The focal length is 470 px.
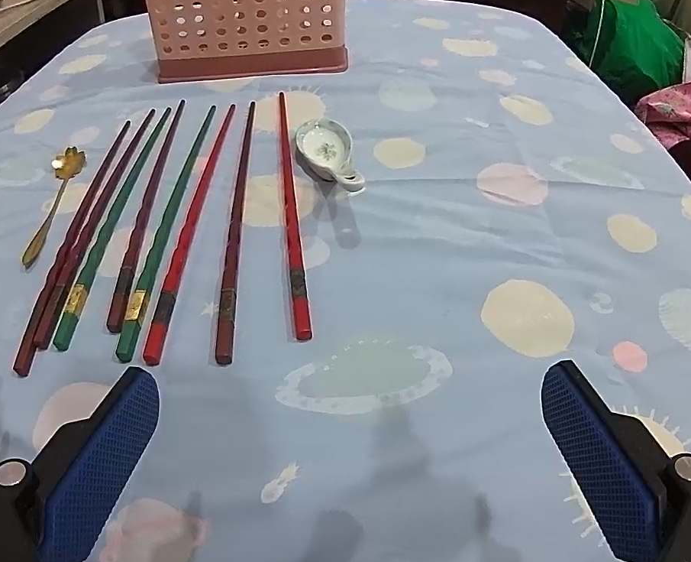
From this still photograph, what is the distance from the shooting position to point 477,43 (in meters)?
0.470

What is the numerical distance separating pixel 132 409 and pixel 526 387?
0.163 m

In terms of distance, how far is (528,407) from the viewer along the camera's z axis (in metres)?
0.191

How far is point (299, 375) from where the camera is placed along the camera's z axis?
0.671 feet

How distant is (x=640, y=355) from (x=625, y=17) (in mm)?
1045

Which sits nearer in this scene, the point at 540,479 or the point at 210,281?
the point at 540,479

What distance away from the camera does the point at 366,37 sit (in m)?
0.468

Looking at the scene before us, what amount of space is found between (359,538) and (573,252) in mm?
192

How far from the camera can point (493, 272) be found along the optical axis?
243 millimetres

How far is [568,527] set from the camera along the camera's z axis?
15.4 cm

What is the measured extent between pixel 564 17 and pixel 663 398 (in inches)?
42.35

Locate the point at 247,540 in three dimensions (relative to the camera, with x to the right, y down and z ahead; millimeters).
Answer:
(-36, 97, 155)

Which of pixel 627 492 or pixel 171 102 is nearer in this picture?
pixel 627 492

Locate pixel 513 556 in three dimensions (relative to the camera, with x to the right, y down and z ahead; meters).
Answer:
(0.062, 0.105, 0.149)

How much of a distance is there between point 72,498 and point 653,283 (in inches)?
11.15

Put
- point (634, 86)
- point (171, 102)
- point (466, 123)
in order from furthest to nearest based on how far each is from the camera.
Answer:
point (634, 86), point (171, 102), point (466, 123)

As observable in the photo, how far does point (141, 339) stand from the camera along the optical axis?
0.704 ft

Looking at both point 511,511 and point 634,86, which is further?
point 634,86

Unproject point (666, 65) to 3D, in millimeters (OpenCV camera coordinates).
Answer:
(798, -513, 880)

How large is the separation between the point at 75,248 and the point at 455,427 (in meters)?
0.231

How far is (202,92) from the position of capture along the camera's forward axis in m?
0.380

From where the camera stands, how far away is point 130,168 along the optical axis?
311 mm

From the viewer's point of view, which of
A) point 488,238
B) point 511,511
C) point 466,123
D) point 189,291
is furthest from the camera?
point 466,123
